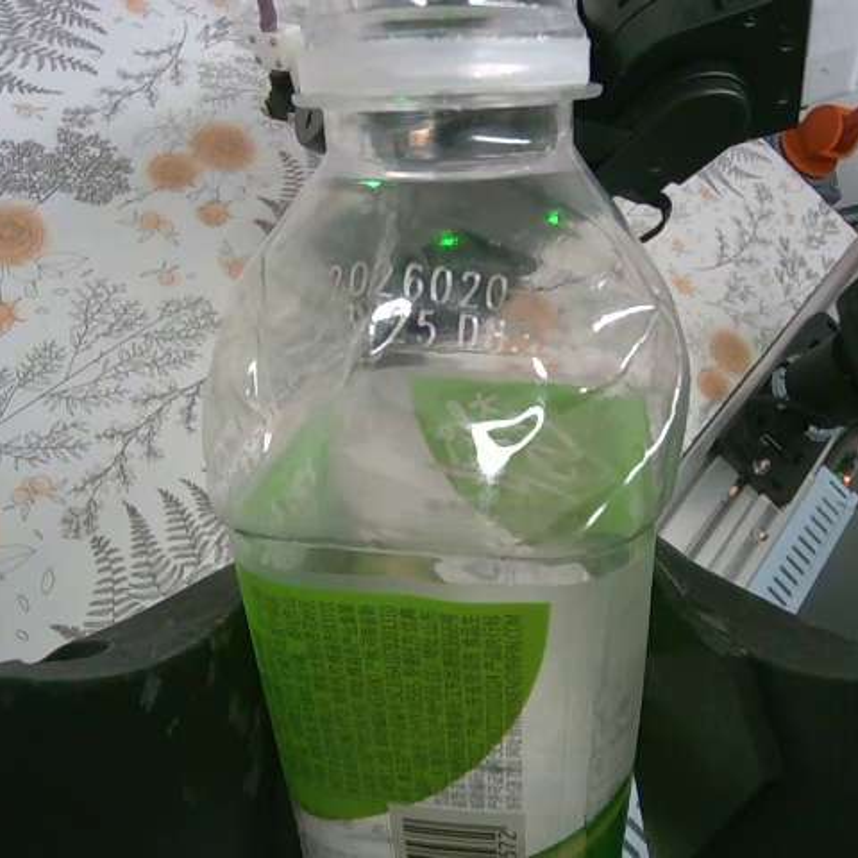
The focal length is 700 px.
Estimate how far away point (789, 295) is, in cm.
61.7
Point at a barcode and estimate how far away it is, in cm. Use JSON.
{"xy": [429, 832], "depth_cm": 8.2}
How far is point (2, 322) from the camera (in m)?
0.378
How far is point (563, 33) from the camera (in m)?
0.071
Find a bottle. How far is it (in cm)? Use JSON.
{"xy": [445, 394], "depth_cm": 7.0}
